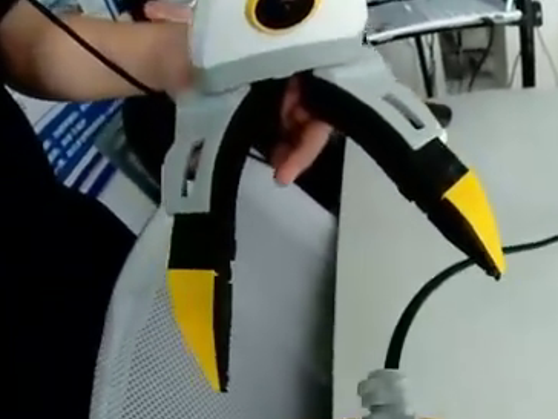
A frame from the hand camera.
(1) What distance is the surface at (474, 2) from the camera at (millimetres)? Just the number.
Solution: 443
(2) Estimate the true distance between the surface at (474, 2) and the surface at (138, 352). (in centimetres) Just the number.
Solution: 71.1
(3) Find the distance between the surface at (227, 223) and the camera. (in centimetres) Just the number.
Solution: 13.8
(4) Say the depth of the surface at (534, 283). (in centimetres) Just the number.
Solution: 21.7
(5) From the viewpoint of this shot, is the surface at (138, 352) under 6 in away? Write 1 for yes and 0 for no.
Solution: 0
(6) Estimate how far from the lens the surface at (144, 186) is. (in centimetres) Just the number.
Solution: 81.2
